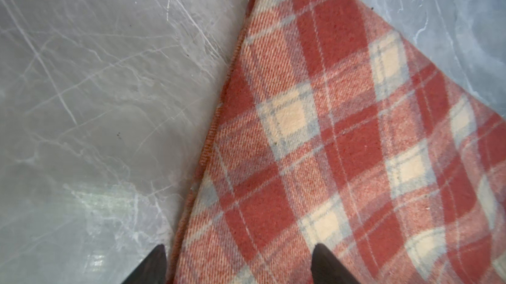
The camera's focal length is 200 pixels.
I need to move sideways to line up with the plaid cloth near (355, 155), and the move is 10 cm right.
In the pointing direction, the distance still to close between the jaws and the plaid cloth near (355, 155) is 9 cm.
